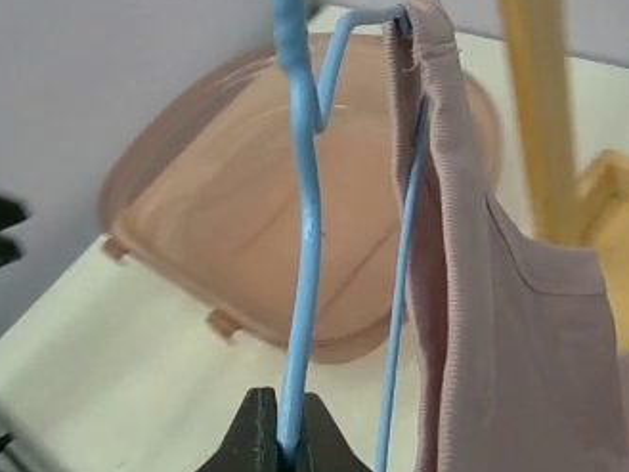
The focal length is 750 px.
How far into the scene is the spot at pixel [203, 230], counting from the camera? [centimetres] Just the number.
88.6
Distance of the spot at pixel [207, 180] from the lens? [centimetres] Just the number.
92.0
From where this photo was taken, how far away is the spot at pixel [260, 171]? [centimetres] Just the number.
91.3
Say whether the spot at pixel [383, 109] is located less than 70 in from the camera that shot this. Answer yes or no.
yes
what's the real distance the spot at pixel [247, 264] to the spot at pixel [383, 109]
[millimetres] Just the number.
239
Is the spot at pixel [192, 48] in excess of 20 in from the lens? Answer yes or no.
yes
